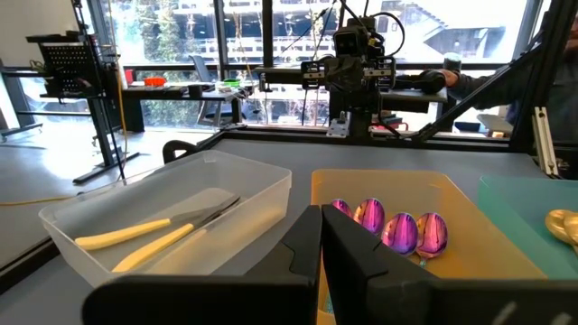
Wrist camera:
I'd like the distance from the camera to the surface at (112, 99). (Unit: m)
2.19 m
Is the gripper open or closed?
It looks closed.
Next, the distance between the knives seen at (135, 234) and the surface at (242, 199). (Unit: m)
0.16 m
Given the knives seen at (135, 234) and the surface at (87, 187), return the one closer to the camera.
The knives seen at (135, 234)
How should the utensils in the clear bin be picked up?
Grasp one by its pale yellow handle, keeping clear of the metal end.
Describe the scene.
A grey table holds a translucent bin, an orange bin and a teal bin, each with items inside. Behind the table are robotic equipment, stands and another work table. Large windows let in bright daylight.
